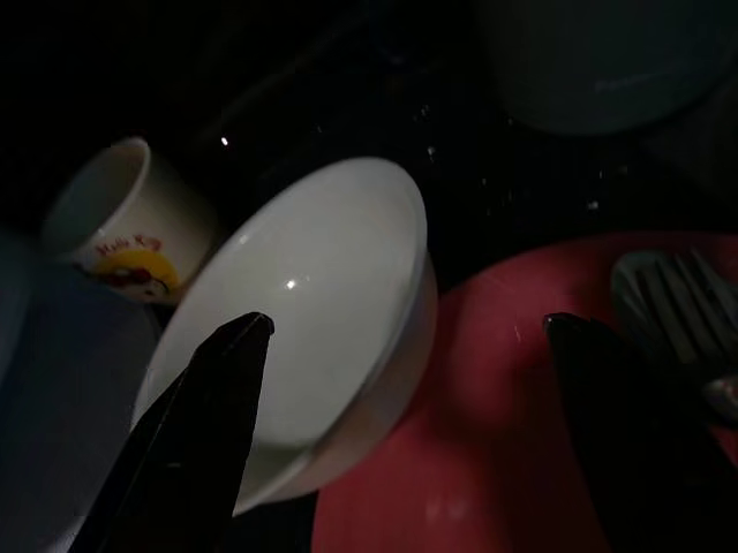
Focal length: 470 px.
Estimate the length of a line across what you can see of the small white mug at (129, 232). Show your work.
True size ≈ 7.1 cm
Opposite edges: (96, 279), (174, 169)
Apparent size = √((174 − 96)² + (279 − 169)²) = 135 px
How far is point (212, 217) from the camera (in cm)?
28.3
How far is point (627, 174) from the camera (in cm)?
20.4
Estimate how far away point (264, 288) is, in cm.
22.8
